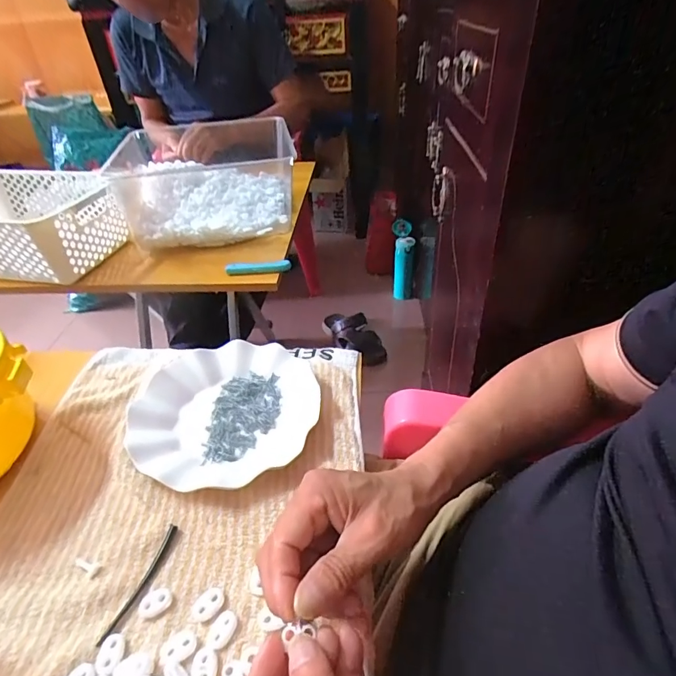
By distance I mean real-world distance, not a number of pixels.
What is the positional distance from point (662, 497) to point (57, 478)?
1.498 feet

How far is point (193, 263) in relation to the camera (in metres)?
0.724

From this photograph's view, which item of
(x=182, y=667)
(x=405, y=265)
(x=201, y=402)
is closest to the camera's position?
(x=182, y=667)

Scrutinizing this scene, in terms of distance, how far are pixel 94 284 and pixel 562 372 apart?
2.192ft

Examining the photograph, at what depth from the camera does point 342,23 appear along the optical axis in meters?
1.387

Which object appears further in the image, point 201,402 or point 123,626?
point 201,402

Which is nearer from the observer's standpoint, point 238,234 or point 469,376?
point 469,376

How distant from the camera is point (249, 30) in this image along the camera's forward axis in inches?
42.81

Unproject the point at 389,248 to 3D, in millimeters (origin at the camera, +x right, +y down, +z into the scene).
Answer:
(190, -327, 1579)

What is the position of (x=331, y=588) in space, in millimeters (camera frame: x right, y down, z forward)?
(-4, 143, 248)

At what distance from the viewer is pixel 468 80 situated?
1.684 ft

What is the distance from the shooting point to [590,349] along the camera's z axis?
1.276ft

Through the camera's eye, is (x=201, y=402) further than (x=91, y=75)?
No

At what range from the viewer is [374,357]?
1.252 metres

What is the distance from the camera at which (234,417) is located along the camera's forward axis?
0.436 metres

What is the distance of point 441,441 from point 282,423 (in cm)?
15.8

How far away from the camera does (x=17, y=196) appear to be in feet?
2.702

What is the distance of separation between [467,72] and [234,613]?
0.587m

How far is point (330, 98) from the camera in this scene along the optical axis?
1565 mm

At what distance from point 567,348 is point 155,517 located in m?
0.398

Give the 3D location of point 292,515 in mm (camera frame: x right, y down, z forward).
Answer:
(-28, 109, 267)

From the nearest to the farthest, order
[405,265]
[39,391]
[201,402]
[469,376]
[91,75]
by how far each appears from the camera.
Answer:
[201,402] → [469,376] → [39,391] → [405,265] → [91,75]

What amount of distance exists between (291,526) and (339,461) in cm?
13.8
